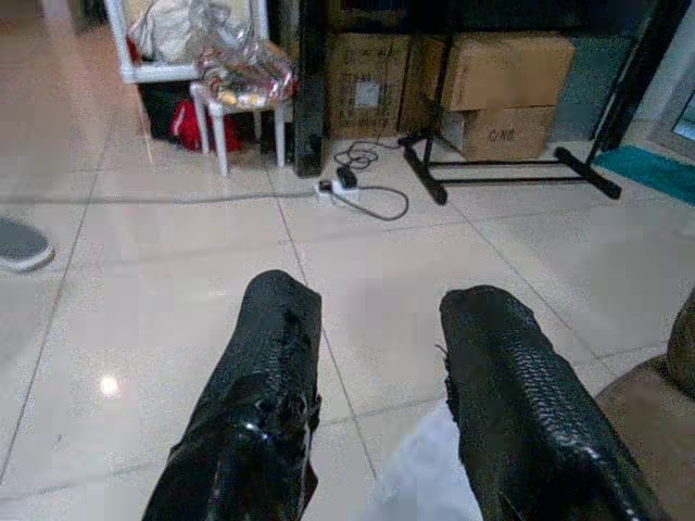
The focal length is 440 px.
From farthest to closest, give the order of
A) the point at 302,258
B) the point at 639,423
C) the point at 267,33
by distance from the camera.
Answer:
the point at 267,33 → the point at 302,258 → the point at 639,423

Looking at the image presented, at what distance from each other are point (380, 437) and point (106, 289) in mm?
727

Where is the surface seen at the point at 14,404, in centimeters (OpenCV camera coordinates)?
(-62.4, 27.7, 81.7)

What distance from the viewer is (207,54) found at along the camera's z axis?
1289 millimetres

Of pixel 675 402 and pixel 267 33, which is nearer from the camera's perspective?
pixel 675 402

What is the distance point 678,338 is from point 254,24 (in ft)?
5.168

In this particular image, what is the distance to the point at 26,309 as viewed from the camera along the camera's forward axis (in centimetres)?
98.5

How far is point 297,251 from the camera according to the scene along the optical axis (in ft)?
3.873

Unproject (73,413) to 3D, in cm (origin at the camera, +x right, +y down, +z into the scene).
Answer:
(-50.9, 29.0, 80.6)

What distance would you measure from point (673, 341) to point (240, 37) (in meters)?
1.239

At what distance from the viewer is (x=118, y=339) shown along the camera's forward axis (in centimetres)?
93.2

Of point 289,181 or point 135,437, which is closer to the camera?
point 135,437

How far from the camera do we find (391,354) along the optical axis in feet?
3.042

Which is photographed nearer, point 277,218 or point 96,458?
point 96,458

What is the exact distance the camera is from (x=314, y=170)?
149.8cm

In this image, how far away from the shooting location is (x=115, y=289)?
41.05 inches

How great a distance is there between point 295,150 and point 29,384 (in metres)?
0.969

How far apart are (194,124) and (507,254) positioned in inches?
44.31

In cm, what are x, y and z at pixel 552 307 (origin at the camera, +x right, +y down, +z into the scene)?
(49.3, 12.5, 106.0)

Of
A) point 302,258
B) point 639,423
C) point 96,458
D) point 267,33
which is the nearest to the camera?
point 639,423

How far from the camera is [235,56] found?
124.4 centimetres

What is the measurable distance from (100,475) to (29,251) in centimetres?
64.5

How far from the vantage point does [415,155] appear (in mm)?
1614
